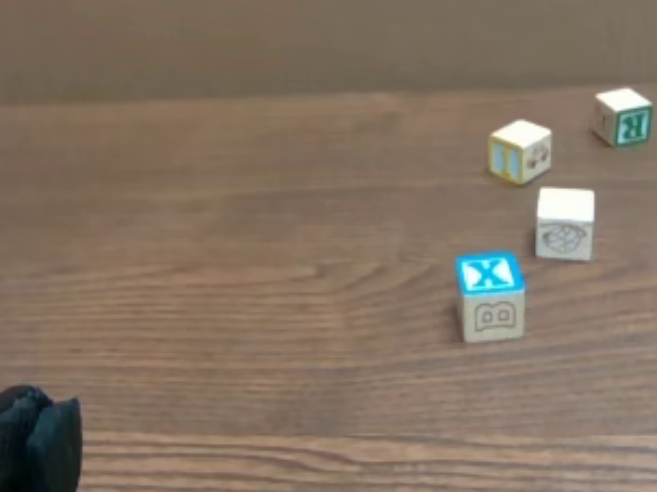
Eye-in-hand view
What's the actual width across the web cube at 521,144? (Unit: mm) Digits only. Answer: 39
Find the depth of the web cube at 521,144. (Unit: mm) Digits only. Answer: 465
